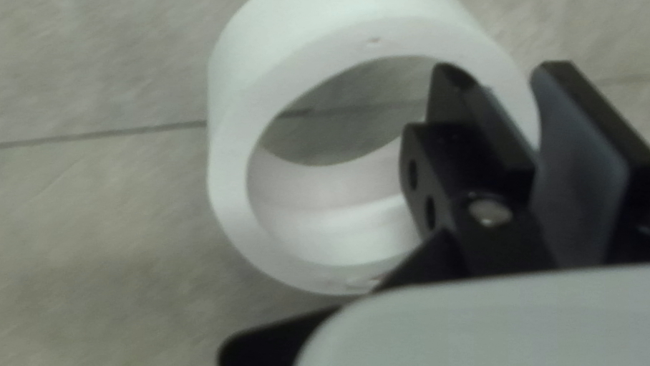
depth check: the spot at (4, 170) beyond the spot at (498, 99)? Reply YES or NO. YES.
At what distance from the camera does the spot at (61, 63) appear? Maybe 229 mm.
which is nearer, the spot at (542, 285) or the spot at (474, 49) The spot at (542, 285) is closest.
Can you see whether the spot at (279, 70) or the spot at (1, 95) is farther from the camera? The spot at (1, 95), by depth.
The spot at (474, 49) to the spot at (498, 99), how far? approx 13 mm
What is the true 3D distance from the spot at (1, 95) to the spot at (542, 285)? Looks like 194 mm.
